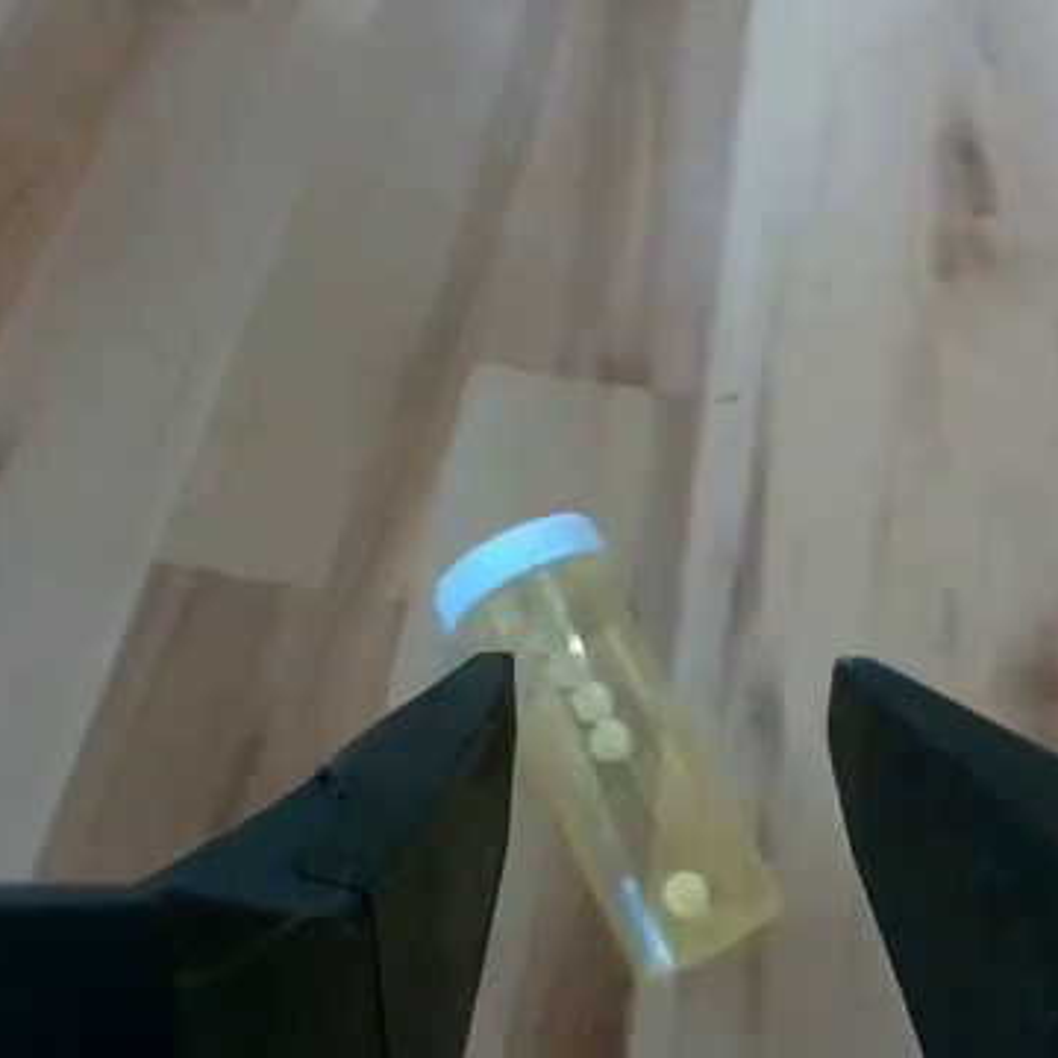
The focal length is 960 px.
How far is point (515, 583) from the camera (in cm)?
13.4
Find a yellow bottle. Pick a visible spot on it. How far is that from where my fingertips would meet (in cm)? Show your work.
Where the fingertips would meet: at (691, 703), depth ~ 11.0 cm
Yellow bottle: at (527, 598), depth ~ 13.7 cm
Ahead = object depth - fingertip depth = 13.7 - 11.0 = 2.7 cm
Right of the fingertips ~ -2.1 cm
Down from the fingertips ~ -1.0 cm
Straight-line distance = sqrt(ahead**2 + right**2 + down**2) = sqrt(2.7**2 + (-2.1)**2 + (-1.0)**2) = 3.6 cm
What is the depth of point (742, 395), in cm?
17.5
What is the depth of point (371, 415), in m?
0.168
